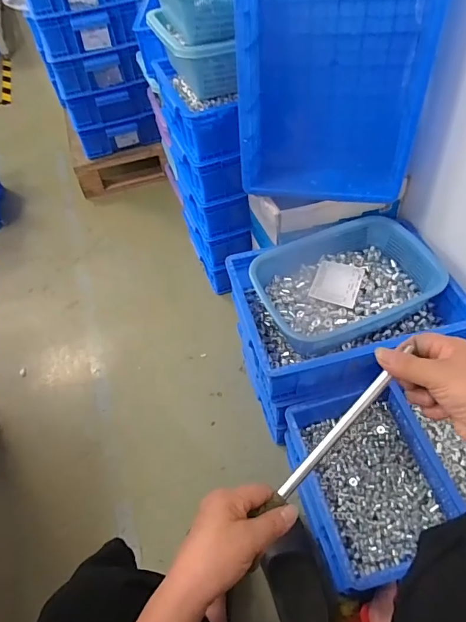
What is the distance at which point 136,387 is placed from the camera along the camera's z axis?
1.05 meters

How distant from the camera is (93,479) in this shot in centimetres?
89.3

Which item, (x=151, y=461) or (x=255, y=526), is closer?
(x=255, y=526)

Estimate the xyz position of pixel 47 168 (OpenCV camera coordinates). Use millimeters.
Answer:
(-806, -607, 1839)

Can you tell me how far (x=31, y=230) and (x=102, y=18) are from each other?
70.4 cm

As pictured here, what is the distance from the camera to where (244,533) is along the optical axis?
334 millimetres

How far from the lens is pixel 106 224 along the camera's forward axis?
1.54 metres

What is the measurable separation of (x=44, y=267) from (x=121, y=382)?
57.7 centimetres

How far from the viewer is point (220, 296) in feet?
3.97

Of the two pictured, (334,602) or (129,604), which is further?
(334,602)

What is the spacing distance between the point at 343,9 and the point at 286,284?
48.4 centimetres

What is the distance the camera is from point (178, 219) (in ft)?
4.97

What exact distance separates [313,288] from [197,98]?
1.569 feet

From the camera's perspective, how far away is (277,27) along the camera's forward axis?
0.78 metres

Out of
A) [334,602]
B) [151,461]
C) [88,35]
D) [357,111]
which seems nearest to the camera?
[334,602]

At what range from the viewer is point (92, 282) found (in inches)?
53.11

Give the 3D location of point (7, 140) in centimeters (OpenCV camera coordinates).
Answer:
(-106.2, -79.0, 200.5)

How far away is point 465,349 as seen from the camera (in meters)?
0.36

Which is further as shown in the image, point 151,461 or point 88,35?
point 88,35

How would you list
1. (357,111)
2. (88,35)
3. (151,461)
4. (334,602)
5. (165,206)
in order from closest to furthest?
(334,602) < (357,111) < (151,461) < (88,35) < (165,206)

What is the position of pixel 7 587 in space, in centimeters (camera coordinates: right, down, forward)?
(-44.0, 54.2, 76.3)

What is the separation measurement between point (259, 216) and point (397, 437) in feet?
1.80

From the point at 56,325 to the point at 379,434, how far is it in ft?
3.10
